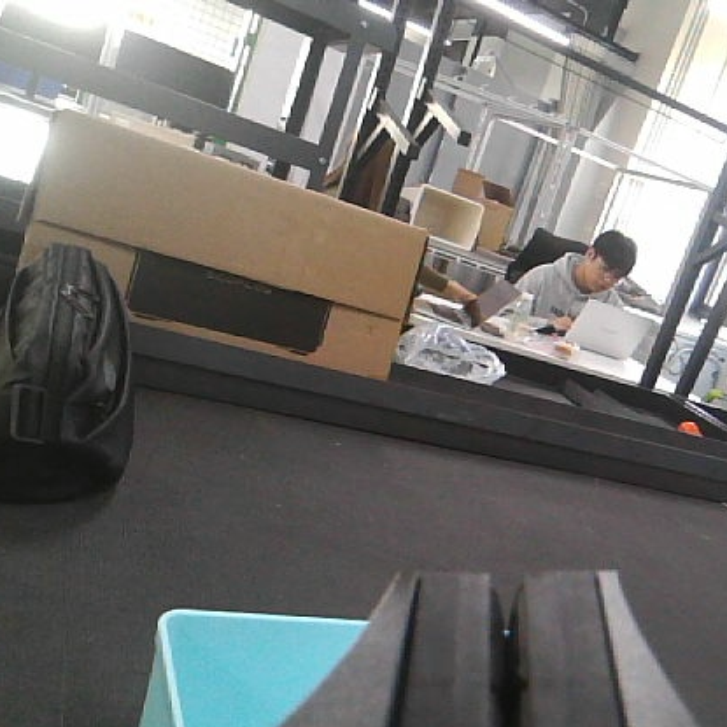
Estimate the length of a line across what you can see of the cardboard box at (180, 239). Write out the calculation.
True span ≈ 47.4 cm
Endpoints: (30, 190), (405, 313)
Apparent span = √((405 − 30)² + (313 − 190)²) = 395 px
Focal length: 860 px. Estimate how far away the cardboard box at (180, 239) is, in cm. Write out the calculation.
Depth = focal length × true span / apparent span = 860 × 47.4 / 395 = 103.2 cm
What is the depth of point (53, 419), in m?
0.720
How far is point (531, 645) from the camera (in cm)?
9.5
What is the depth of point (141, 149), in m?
1.052
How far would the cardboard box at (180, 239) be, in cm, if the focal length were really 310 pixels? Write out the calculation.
Depth = focal length × true span / apparent span = 310 × 47.4 / 395 = 37.2 cm
